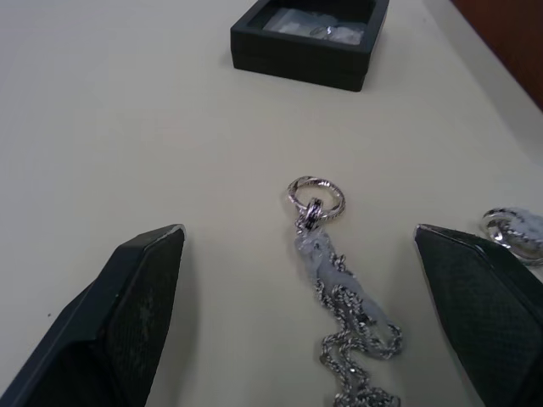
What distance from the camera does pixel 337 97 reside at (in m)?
0.16

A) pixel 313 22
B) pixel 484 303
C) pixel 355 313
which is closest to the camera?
pixel 484 303

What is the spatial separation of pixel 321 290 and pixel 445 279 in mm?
33

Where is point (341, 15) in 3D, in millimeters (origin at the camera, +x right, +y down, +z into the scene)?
(40, -107, 192)

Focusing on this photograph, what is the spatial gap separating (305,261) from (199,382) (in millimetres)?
43

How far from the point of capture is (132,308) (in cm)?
6.4

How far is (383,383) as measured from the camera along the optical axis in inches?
3.20

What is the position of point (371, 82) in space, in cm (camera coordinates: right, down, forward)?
(5.0, -6.0, 17.0)

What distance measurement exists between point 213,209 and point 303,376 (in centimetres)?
5.9

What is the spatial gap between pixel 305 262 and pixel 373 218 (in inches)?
1.16

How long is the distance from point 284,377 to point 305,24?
0.599ft

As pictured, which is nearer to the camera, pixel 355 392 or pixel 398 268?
pixel 355 392

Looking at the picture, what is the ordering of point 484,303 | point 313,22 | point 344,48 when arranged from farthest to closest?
point 313,22 → point 344,48 → point 484,303

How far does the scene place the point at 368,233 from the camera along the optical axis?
0.356ft

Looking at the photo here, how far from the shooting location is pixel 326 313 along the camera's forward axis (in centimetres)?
9.2

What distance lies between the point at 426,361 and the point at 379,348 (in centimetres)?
1.2

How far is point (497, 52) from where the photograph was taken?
17.9 centimetres

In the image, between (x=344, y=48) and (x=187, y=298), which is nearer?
(x=187, y=298)

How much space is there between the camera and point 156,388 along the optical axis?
8.0 cm

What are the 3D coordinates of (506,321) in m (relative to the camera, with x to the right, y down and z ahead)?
(0.044, 0.022, 0.062)

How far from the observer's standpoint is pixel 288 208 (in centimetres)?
11.5

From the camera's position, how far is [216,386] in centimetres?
8.1

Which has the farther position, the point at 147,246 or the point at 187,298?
the point at 187,298
